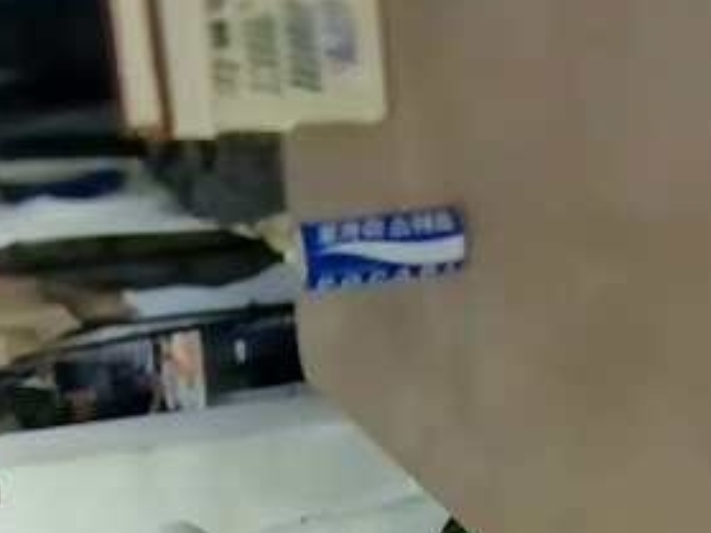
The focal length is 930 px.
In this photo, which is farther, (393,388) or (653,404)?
(393,388)

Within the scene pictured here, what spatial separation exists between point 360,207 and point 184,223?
1019mm

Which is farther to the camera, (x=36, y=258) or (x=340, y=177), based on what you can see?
(x=36, y=258)

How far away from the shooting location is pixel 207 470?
1.732 meters

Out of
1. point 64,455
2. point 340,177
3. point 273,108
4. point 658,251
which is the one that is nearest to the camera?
point 658,251

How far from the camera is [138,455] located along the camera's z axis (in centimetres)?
168.1

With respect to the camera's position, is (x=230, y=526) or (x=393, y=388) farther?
(x=230, y=526)

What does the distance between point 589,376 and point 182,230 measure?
1424mm

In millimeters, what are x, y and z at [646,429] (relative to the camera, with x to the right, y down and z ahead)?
(163, 85, 495)

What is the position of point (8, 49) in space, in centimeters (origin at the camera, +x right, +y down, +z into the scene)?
(-71.1, -47.7, 183.9)

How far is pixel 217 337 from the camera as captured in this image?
2.699 meters

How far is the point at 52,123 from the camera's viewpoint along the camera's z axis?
1.901 metres

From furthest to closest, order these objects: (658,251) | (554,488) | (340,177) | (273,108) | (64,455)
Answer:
1. (64,455)
2. (340,177)
3. (273,108)
4. (554,488)
5. (658,251)

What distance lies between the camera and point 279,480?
5.841 feet

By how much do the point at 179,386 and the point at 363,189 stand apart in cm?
184.9

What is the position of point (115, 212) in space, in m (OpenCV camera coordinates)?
(-0.491, -0.117, 1.878)

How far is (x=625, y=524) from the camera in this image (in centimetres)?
51.7

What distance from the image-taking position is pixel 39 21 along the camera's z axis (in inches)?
72.54

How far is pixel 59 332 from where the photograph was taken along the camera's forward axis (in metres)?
1.885

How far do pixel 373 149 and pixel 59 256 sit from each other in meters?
1.078

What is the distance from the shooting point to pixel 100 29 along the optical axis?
1886 millimetres

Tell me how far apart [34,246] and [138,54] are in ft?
3.626

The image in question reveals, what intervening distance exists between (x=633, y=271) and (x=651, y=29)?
0.130m
